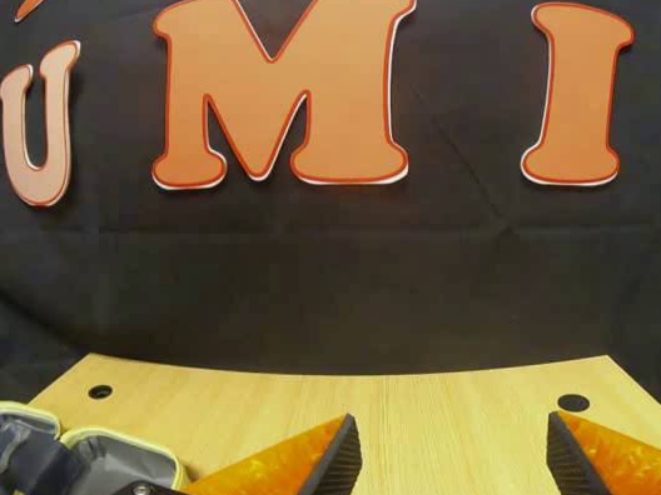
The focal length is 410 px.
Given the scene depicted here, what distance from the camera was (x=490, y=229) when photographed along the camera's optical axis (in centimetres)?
52.8

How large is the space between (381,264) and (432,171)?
165 millimetres

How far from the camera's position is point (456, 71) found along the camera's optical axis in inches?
17.47

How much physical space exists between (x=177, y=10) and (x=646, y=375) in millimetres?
1126

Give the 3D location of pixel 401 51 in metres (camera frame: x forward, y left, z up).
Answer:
(0.439, -0.073, 0.275)

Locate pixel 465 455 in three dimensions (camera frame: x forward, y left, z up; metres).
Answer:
(0.456, -0.162, -0.324)

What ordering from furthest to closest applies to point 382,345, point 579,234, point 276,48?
point 382,345 → point 579,234 → point 276,48

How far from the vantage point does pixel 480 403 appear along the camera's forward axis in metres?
0.567

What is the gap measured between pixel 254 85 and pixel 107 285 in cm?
44.8

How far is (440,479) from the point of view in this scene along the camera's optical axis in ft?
1.370

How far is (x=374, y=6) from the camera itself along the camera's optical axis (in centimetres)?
41.5

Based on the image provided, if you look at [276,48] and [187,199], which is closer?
[276,48]

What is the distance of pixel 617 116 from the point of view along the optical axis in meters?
0.438

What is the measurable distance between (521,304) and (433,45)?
0.459m

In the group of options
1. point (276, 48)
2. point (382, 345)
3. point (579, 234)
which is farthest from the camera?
point (382, 345)

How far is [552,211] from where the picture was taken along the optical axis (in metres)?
0.508

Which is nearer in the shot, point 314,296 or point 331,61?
point 331,61

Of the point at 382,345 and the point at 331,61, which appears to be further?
the point at 382,345

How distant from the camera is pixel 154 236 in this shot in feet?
1.885

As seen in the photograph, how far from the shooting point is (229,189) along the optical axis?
0.533m

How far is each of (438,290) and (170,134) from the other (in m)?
0.463

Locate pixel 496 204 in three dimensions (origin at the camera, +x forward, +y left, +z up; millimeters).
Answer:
(512, -224, 68)

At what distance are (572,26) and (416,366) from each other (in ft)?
2.148
